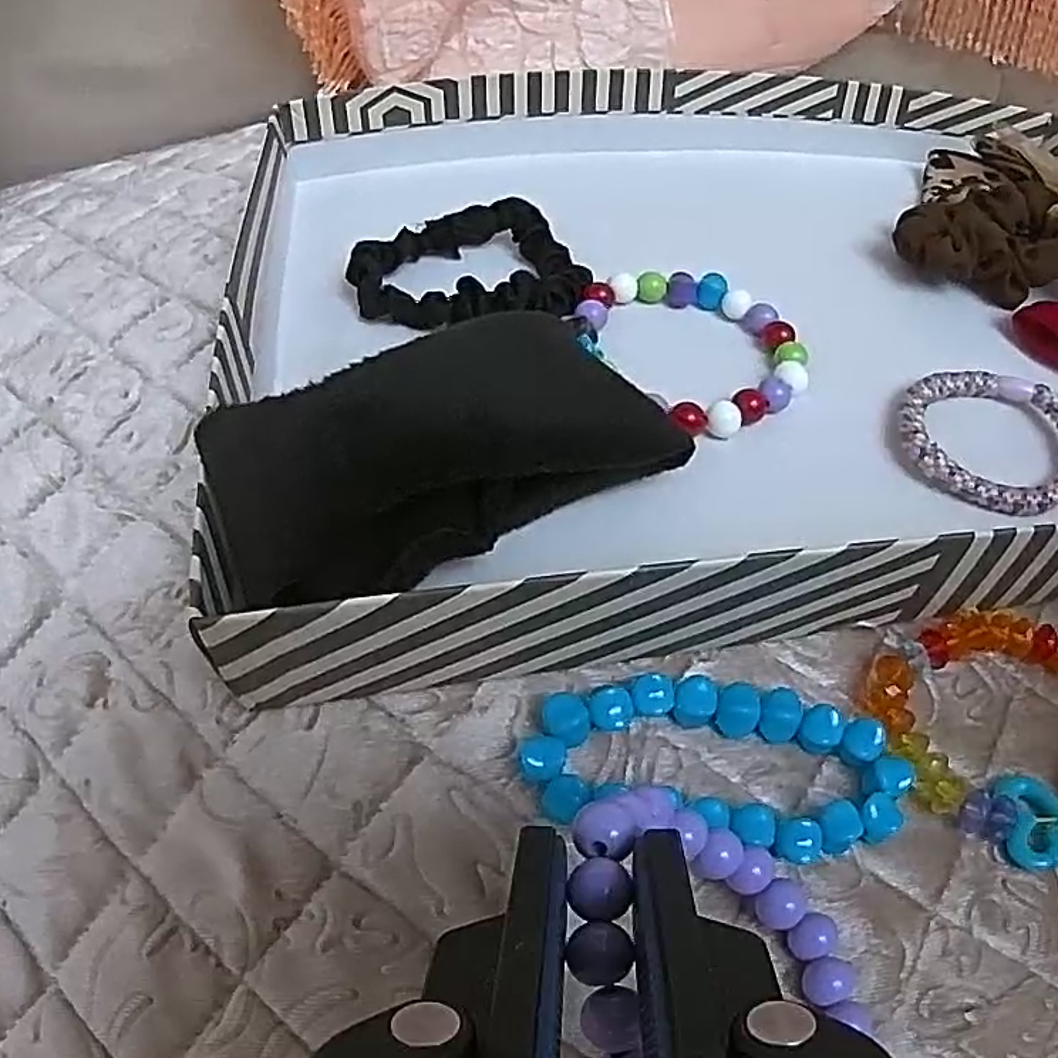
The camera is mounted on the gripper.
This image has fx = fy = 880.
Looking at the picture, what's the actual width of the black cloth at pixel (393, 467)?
about 4.7 centimeters
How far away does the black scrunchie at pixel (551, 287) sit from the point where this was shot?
about 23.8 centimeters
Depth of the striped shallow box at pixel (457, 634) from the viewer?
about 16.4 centimeters
